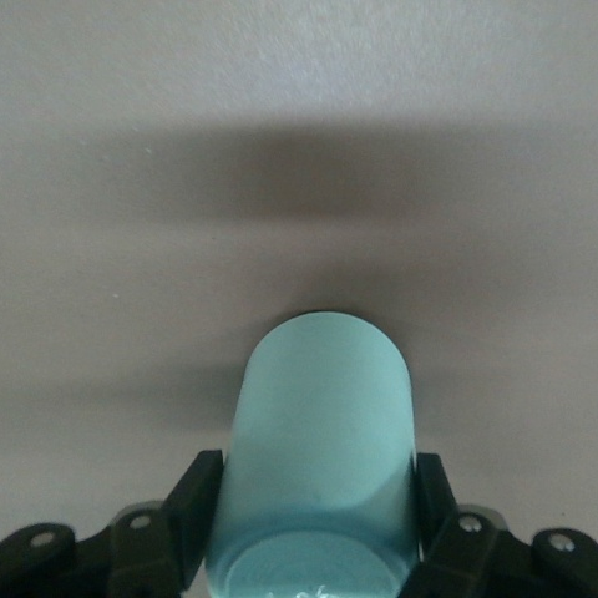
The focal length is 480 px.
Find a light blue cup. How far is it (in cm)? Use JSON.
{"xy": [314, 522], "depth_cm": 11.6}
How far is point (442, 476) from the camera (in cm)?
13.8
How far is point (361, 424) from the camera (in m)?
0.141
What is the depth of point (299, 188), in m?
0.168
